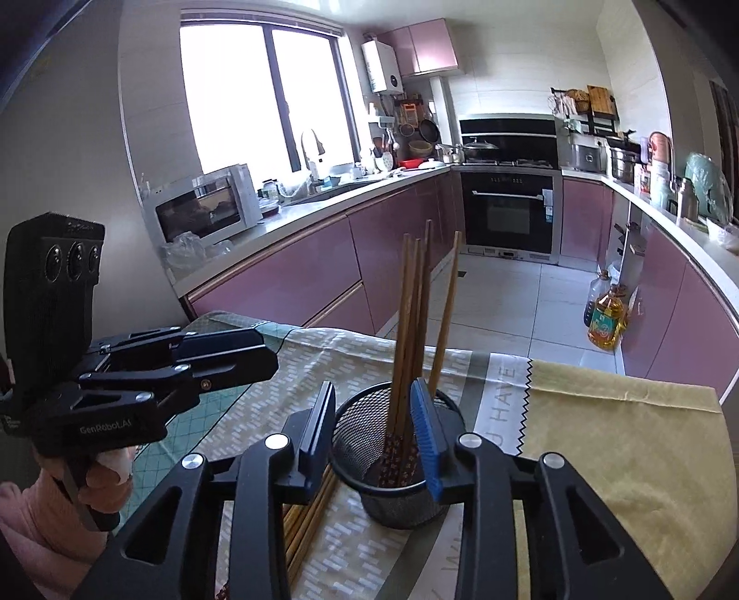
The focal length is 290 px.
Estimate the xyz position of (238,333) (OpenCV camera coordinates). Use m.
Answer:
(-0.083, 0.009, 0.163)

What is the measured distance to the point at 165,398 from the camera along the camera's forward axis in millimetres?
90

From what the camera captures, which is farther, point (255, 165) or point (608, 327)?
point (255, 165)

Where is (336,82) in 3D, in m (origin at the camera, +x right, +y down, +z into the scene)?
(-0.289, -1.929, 1.700)

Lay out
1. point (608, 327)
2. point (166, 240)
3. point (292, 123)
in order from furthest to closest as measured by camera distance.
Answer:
point (292, 123)
point (608, 327)
point (166, 240)

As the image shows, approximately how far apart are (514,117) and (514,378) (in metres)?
2.539

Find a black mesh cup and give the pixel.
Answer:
[397,503]

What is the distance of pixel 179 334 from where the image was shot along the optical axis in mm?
152

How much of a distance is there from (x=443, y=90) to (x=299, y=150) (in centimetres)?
155.0

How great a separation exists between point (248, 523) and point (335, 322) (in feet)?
3.675

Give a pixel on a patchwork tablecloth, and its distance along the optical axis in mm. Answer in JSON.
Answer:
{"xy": [601, 439], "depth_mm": 192}

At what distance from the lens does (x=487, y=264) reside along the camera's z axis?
2.119m

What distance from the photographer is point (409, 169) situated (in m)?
2.026

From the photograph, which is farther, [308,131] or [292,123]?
[292,123]

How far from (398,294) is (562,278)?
4.219ft

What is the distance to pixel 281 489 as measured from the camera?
0.211ft

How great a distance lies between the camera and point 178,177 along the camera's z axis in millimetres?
939

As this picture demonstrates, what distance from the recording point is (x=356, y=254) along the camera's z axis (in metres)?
1.213

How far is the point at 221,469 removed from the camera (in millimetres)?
68
